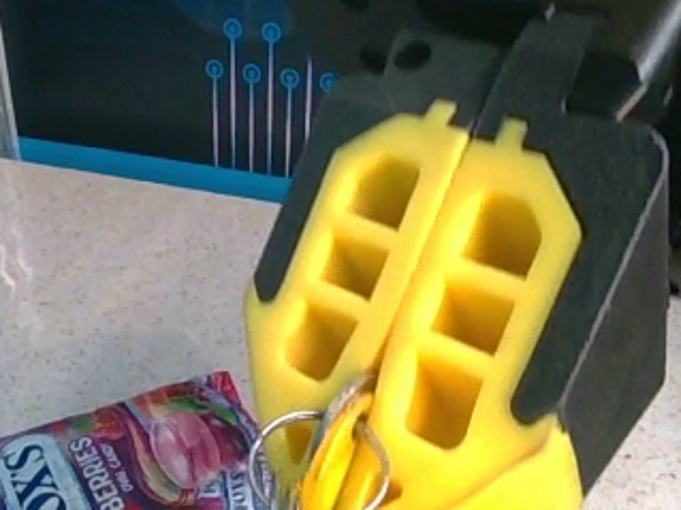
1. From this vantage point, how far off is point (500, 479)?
Approximately 105 millimetres.
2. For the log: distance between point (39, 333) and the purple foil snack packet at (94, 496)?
Approximately 191 millimetres.
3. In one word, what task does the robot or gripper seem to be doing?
Grasping
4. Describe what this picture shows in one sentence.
A yellow and black gripper is closed around a metal ring with a yellow piece on it, above a speckled pale countertop where a colourful candy packet lies.
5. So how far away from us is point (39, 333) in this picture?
Approximately 541 millimetres.
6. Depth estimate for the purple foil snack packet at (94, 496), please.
Approximately 381 millimetres.
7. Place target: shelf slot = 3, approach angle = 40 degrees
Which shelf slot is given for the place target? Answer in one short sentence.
The shelf slot given is 3.
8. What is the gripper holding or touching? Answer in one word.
Keyring
